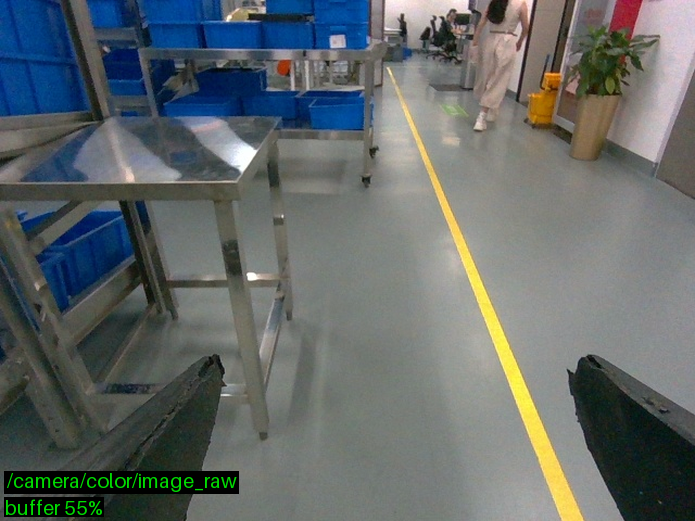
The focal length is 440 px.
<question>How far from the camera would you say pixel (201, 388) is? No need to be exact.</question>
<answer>9 centimeters.</answer>
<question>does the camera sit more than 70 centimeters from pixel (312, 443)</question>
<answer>Yes.</answer>
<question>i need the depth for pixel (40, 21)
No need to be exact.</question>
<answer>119 centimeters.</answer>
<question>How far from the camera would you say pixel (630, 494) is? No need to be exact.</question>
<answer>8 centimeters.</answer>
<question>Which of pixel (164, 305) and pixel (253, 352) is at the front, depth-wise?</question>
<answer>Pixel (253, 352).</answer>
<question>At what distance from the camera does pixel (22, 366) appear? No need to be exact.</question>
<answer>105 centimeters.</answer>
